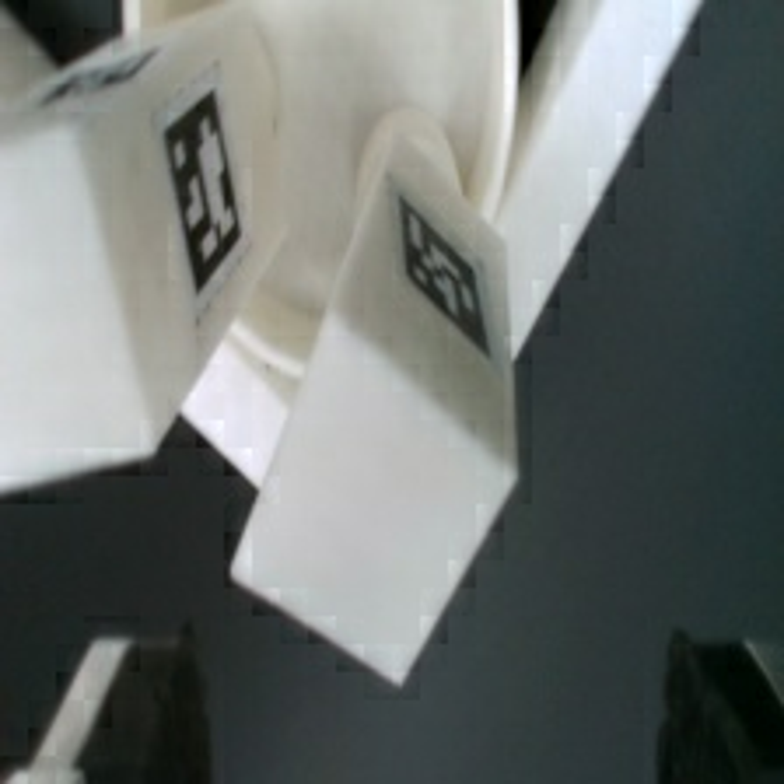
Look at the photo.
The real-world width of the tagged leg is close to 36 mm.
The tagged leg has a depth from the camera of 89 mm.
